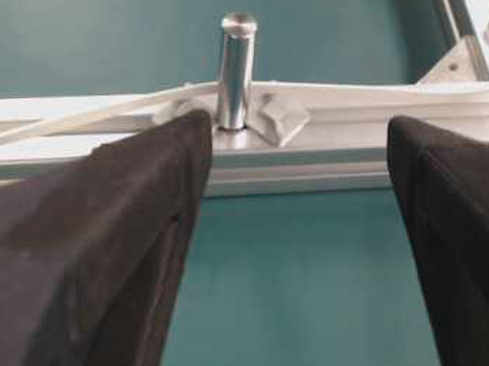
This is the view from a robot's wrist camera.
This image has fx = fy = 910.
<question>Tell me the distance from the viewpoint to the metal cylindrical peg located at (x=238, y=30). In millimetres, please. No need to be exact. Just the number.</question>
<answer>304</answer>
